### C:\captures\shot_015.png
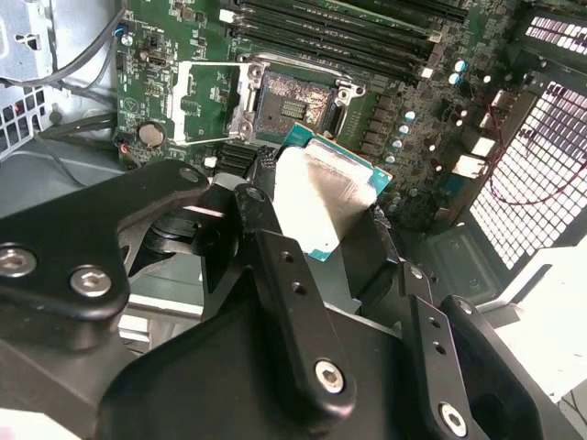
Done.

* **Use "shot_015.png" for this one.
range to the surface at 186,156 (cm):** 32.7
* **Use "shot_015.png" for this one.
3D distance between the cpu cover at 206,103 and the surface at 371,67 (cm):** 13.4
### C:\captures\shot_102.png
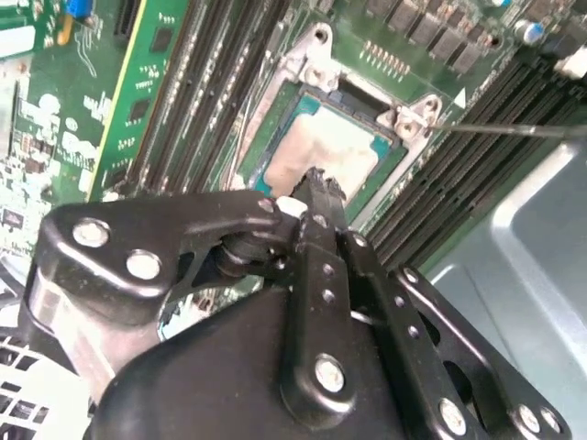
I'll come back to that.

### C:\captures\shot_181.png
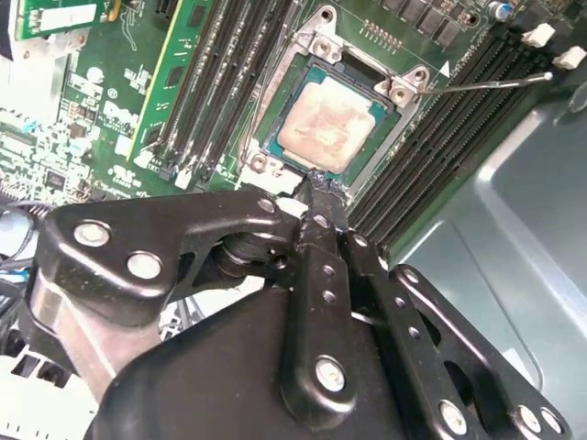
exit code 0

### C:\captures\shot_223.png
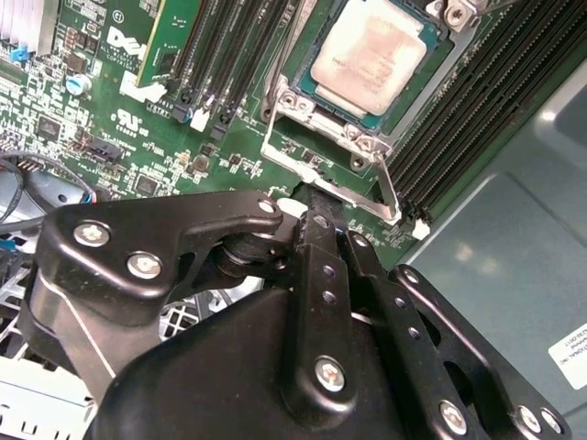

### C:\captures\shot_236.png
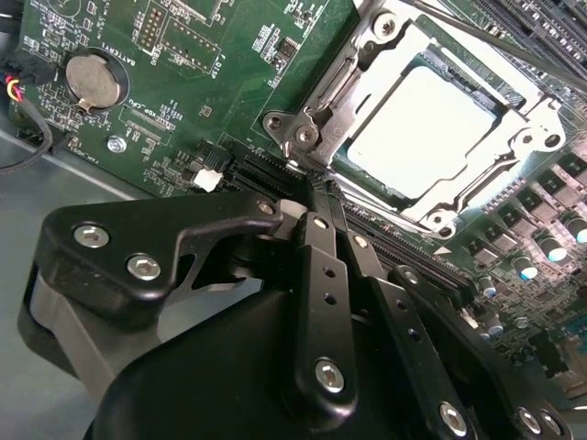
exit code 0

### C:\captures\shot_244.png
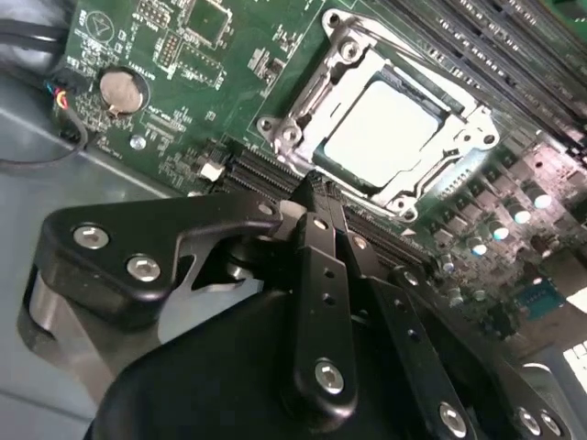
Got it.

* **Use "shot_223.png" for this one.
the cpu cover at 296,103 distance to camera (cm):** 18.0
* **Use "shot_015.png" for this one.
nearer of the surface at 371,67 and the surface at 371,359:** surface at 371,359
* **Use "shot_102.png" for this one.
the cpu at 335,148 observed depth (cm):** 16.3
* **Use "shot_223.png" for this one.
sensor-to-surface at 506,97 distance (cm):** 18.1
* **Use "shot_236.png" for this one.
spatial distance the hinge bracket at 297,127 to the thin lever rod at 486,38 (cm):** 7.1
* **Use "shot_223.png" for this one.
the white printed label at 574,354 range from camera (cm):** 12.4
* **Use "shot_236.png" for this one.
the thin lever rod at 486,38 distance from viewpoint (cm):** 12.1
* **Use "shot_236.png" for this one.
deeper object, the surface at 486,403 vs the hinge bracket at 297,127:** hinge bracket at 297,127
